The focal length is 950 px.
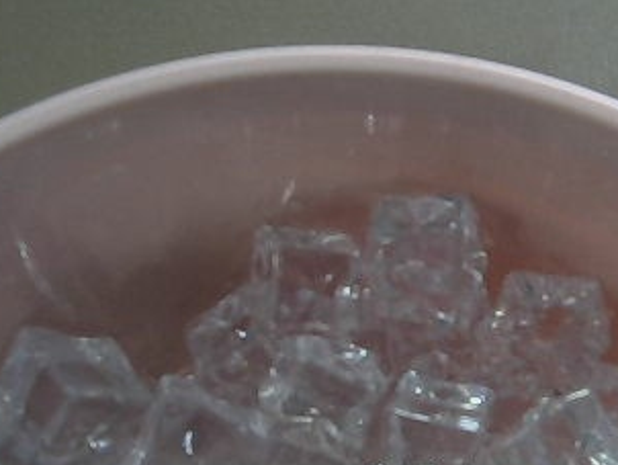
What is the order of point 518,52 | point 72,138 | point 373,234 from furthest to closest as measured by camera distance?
point 518,52 > point 373,234 > point 72,138

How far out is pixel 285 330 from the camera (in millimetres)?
180

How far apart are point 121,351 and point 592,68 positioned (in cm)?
12.6

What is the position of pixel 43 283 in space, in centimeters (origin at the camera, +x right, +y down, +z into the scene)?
(-4.7, 0.9, 17.1)

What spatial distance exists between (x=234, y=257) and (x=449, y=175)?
0.153 ft

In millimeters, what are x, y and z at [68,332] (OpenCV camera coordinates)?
(-46, 19, 184)

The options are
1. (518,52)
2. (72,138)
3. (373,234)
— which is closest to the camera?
(72,138)

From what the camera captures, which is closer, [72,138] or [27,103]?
[72,138]

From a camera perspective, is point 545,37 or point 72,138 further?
point 545,37

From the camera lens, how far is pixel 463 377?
17.8 cm

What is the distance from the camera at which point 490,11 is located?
225mm

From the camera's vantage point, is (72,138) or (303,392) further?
(303,392)

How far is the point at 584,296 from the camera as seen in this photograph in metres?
0.176

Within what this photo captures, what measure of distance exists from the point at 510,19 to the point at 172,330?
0.108m

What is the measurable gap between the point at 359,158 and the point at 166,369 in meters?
0.063

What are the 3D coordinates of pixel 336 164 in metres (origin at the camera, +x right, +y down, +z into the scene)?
(0.005, -0.011, 0.160)

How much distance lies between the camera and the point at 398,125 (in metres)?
0.146

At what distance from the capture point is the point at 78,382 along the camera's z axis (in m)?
0.182

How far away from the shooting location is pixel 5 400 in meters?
0.178

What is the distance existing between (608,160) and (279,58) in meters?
0.053

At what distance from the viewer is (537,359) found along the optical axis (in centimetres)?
17.8

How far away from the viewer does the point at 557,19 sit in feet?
0.738

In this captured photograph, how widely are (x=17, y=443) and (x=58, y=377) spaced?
1.4cm
